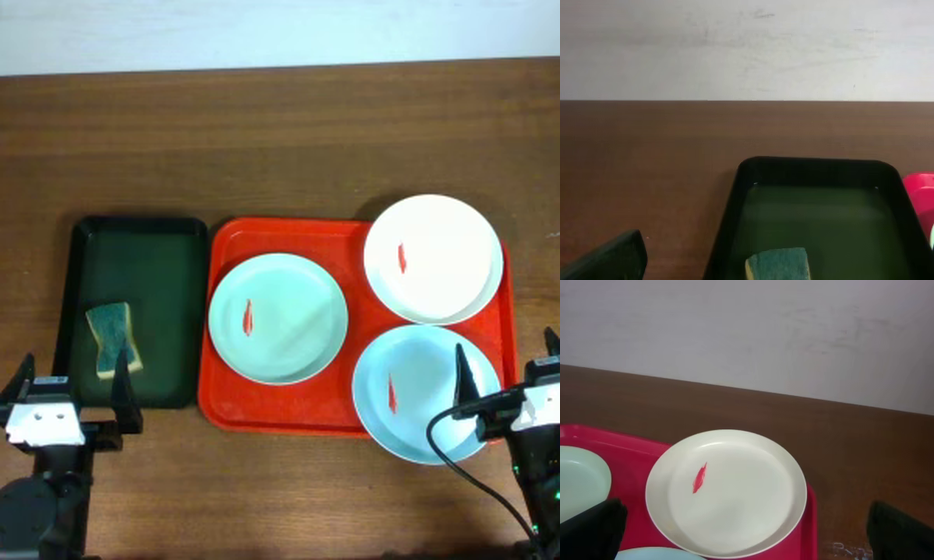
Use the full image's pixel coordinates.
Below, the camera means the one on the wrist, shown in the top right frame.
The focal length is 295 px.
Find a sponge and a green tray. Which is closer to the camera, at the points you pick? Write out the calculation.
Sponge: at (779, 275), depth ~ 23.9 cm
Green tray: at (812, 165), depth ~ 36.8 cm
Depths: 23.9 < 36.8
Answer: sponge
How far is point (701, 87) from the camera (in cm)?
61.8
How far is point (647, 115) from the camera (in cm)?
56.0
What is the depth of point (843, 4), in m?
0.540
